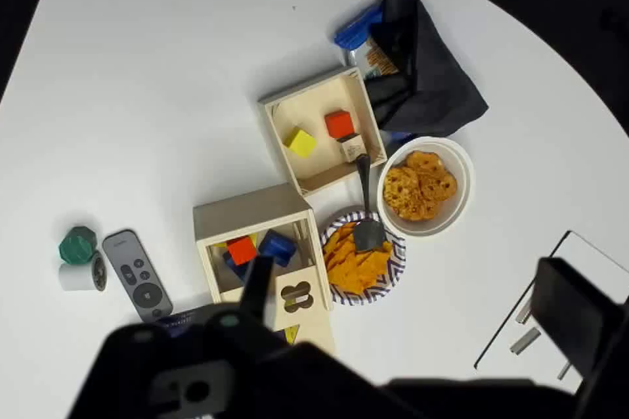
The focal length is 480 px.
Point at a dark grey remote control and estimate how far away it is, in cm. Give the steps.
Pixel: (125, 253)
Edge pixels: (115, 234), (158, 318)
Apparent size = √((158 − 115)² + (318 − 234)²) = 94 px
True size ≈ 13.7 cm
Distance = focal length × true size ÷ apparent size = 480 × 13.7 ÷ 94 = 70.0 cm
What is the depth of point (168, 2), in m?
0.59
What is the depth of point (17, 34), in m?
1.20
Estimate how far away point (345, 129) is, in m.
0.66
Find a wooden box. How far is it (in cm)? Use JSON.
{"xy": [297, 107], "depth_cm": 66.2}
